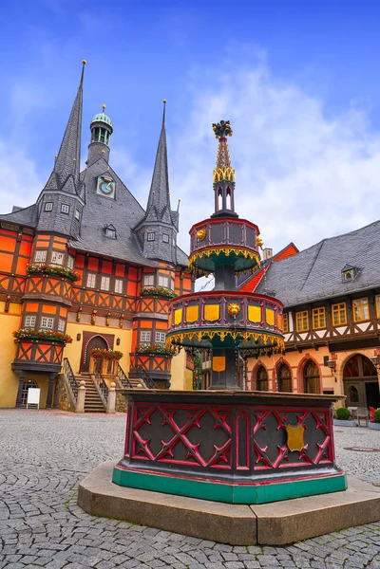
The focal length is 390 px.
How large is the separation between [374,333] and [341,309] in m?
2.79

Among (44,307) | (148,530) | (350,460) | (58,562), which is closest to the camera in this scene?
(58,562)

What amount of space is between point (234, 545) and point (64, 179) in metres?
27.6

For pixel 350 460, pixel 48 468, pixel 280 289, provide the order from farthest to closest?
1. pixel 280 289
2. pixel 350 460
3. pixel 48 468

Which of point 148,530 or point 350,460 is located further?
point 350,460

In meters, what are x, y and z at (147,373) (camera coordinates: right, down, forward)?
(-2.97, 6.25, 27.44)

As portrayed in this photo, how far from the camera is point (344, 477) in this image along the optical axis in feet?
16.7

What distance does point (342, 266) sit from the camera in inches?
1005

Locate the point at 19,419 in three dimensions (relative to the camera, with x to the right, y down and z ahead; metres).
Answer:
(-7.02, 5.58, 16.06)

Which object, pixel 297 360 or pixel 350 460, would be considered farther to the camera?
pixel 297 360

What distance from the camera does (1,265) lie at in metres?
25.1

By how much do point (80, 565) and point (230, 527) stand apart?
1.41 metres

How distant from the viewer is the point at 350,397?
2298 centimetres

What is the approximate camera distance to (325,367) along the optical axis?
2389cm

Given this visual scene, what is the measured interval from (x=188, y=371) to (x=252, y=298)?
26251 millimetres

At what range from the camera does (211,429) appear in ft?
15.2

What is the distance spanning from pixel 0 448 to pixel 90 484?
5273 millimetres

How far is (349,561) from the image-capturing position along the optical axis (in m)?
3.41

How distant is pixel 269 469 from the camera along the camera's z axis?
14.8ft

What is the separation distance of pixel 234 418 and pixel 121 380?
72.9 ft

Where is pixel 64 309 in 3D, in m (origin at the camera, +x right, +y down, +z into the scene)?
(-8.21, 1.64, 25.42)

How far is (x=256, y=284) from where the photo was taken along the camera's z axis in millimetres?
33500

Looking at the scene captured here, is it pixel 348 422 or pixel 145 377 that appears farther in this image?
pixel 145 377
